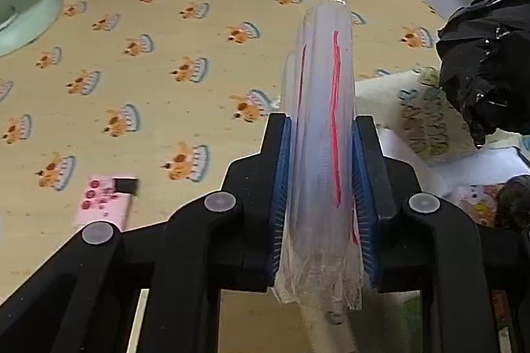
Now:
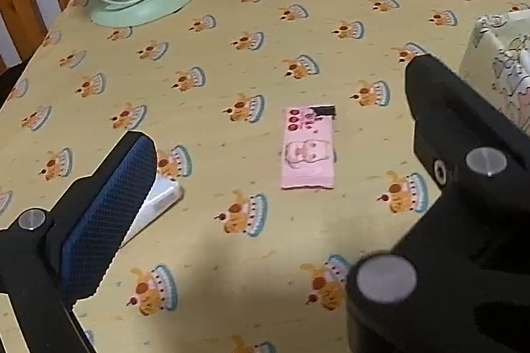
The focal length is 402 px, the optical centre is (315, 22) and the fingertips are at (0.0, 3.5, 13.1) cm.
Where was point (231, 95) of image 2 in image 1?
[47, 154]
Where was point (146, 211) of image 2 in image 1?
out of view
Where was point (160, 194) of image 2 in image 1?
out of view
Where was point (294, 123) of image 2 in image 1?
[89, 200]
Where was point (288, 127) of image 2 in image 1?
[82, 204]
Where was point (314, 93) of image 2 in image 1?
[125, 157]
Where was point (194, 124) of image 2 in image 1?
[9, 186]
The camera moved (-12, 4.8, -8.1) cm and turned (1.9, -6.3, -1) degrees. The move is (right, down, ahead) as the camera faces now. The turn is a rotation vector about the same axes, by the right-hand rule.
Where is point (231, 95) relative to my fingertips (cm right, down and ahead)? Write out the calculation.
Match in image 1: (47, 154)
Lens distortion: too large to triangulate
Estimated depth ≈ 37.7 cm
Right of the camera ≈ -8.1 cm
Down from the camera ≈ 7.1 cm
Offset = (right, down, depth) - fingertips = (-8.1, 7.1, 37.7) - (0.0, 3.5, 13.1) = (-8.1, 3.6, 24.6) cm
Would closing now pinch that exact spot? no
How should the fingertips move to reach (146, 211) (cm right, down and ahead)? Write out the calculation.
Match in image 1: out of view, so can't triangulate
Estimated depth ≈ 24.6 cm
Right of the camera ≈ -12.1 cm
Down from the camera ≈ 13.5 cm
Offset = (right, down, depth) - fingertips = (-12.1, 13.5, 24.6) - (0.0, 3.5, 13.1) = (-12.1, 10.0, 11.5) cm
Would closing now pinch that exact spot? no
